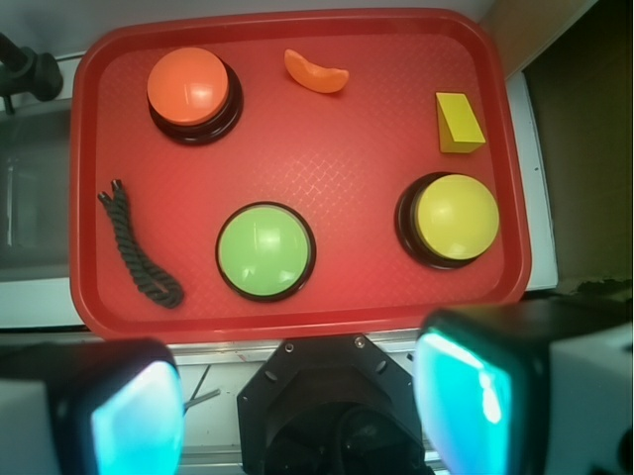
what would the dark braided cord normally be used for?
It's normally used for tying or fastening things.
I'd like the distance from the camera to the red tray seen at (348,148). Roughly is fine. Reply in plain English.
From the viewpoint of this photo, the red tray seen at (348,148) is 294 millimetres away.
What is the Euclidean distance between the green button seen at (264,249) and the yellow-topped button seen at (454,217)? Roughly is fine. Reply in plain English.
The actual distance between the green button seen at (264,249) and the yellow-topped button seen at (454,217) is close to 155 millimetres.
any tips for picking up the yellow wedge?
Pinch it across two parallel faces rather than on the slope, so it doesn't slip out.
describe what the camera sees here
A red tray holds three domed buttons in orange, green and yellow, plus an orange crescent-shaped piece, a yellow wedge and a dark folded cord, with gripper parts at the bottom edge.
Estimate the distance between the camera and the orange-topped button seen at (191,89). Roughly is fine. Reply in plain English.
The distance between the camera and the orange-topped button seen at (191,89) comes out to 258 millimetres.
